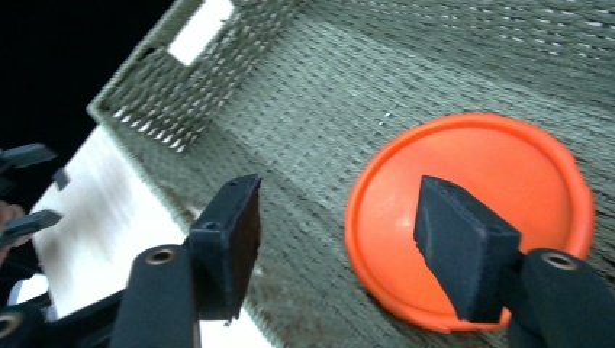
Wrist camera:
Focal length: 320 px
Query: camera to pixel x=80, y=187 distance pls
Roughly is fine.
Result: 0.47 meters
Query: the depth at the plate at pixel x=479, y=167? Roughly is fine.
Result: 0.22 meters
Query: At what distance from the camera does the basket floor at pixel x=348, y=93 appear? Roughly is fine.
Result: 0.31 meters
